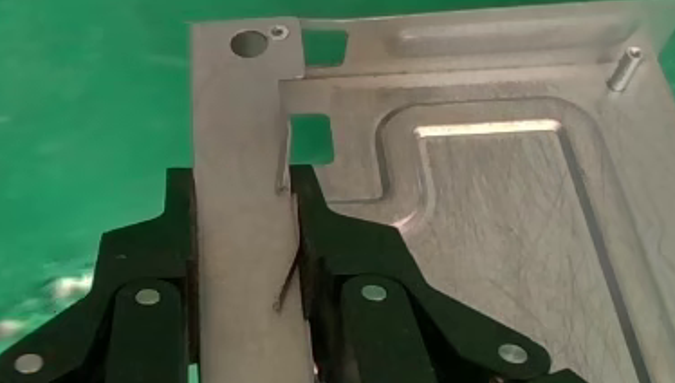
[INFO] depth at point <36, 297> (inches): 9.0
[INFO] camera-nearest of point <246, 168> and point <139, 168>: point <246, 168>
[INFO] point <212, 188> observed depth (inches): 6.0
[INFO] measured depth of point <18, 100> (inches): 9.7
